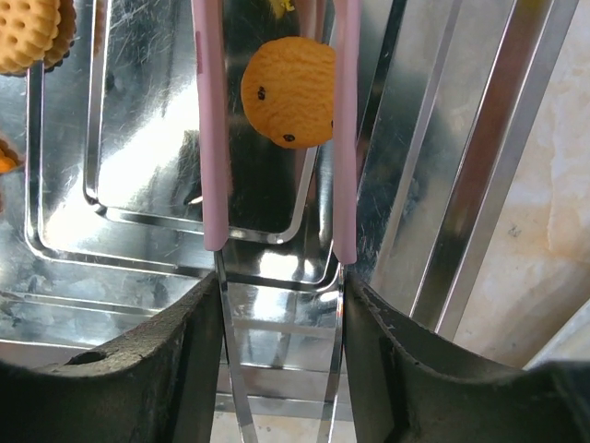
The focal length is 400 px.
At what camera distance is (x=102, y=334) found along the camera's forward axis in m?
0.18

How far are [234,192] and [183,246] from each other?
33 millimetres

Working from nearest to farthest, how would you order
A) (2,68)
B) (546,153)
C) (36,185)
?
(2,68), (36,185), (546,153)

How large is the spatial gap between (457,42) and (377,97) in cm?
3.8

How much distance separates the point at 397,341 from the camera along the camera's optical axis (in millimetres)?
84

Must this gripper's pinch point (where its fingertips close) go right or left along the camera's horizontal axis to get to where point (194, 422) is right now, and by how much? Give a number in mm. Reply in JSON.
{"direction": "left", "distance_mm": 20}

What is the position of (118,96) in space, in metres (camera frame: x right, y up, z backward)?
(-0.067, 0.048, -0.151)

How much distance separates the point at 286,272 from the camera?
183 millimetres

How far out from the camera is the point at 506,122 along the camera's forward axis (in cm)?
16.5

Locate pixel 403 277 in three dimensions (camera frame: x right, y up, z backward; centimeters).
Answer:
(5.2, -2.7, -19.1)

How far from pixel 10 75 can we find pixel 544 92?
0.702 feet

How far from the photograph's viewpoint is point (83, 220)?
165mm

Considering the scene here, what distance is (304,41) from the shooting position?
0.15 metres

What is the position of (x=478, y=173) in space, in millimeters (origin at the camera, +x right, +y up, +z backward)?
(80, 21, -173)

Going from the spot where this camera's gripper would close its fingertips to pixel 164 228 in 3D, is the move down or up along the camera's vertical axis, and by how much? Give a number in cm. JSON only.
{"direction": "up", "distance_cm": 1.9}

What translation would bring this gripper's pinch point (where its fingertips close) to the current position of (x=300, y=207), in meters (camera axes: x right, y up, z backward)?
(0.006, 0.028, -0.025)

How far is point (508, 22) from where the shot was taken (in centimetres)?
15.8

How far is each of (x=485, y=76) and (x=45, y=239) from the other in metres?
0.20

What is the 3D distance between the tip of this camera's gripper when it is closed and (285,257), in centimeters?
3.2

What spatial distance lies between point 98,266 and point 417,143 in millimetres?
147

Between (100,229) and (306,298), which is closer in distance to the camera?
(100,229)

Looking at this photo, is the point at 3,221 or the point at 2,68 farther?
the point at 3,221

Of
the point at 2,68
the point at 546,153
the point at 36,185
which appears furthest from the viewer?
the point at 546,153

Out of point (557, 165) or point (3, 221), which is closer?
point (3, 221)

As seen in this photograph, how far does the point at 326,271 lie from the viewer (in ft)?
0.61

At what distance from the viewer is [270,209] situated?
0.17 meters

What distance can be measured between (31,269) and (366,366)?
148 millimetres
